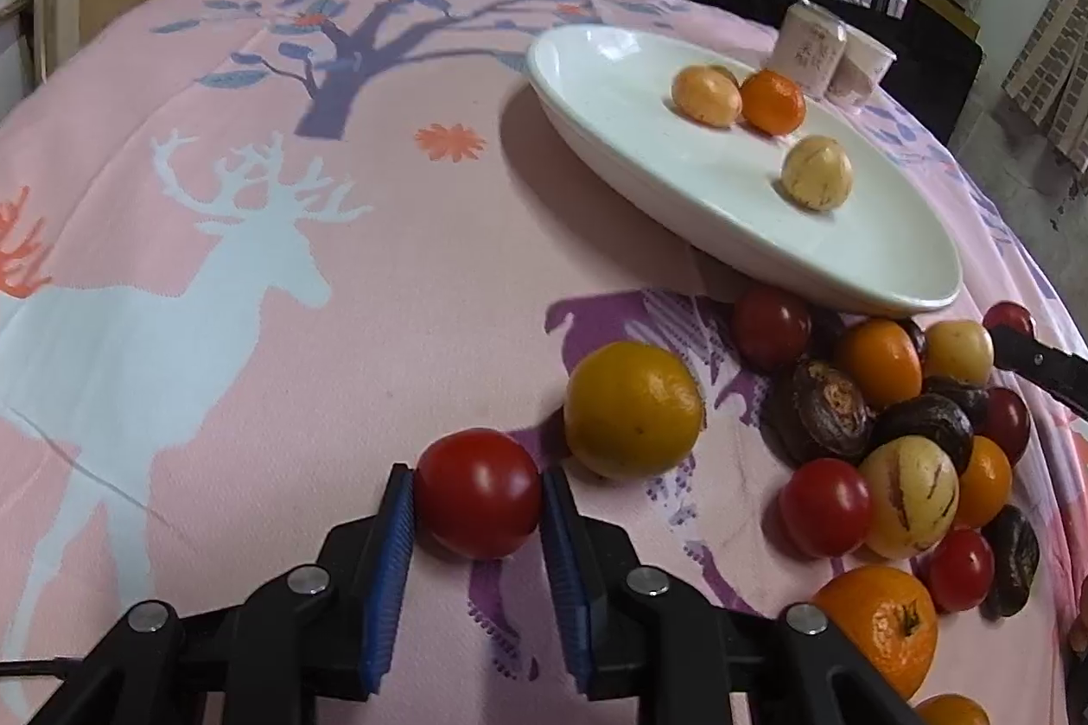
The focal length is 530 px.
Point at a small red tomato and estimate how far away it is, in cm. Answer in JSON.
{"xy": [475, 481], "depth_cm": 11.1}
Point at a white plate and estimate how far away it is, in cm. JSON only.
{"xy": [879, 255], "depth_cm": 22.3}
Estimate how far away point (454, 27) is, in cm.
32.7
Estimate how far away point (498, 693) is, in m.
0.10
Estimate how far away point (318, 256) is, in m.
0.18
